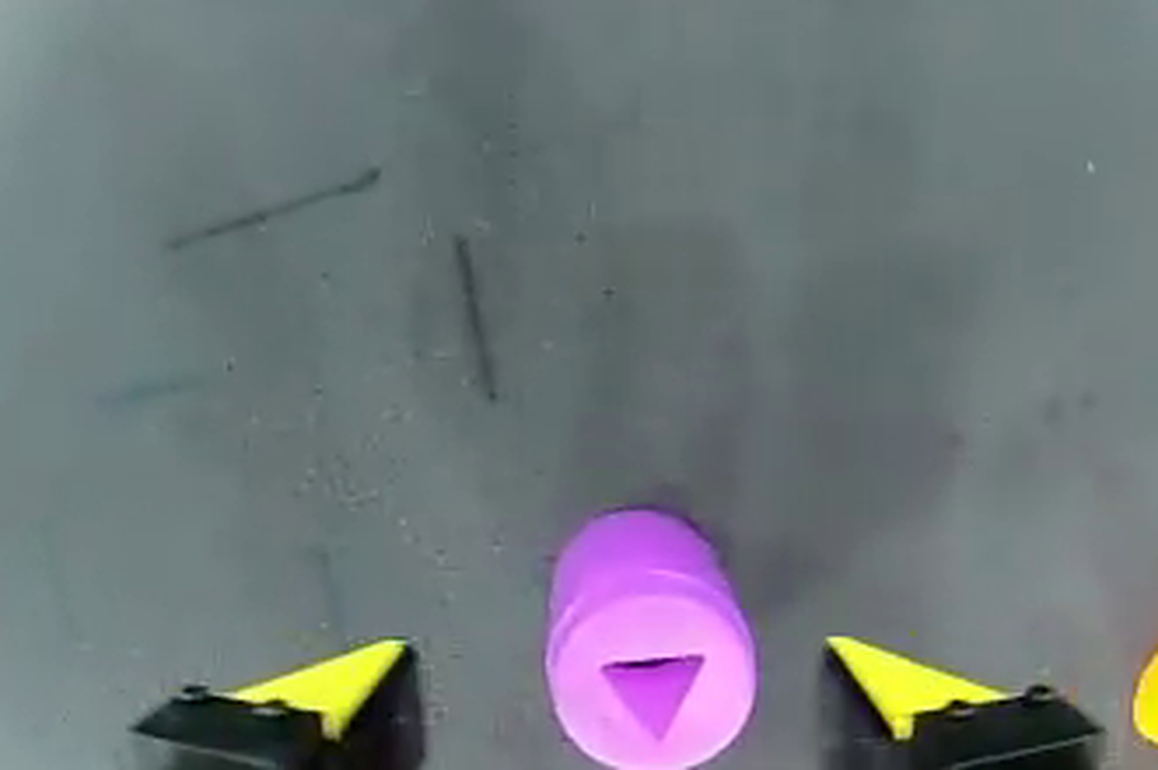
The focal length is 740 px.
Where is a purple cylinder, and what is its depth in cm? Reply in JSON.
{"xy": [652, 642], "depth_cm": 10.0}
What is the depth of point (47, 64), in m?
0.142
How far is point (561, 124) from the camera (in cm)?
14.8
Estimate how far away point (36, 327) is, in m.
0.143
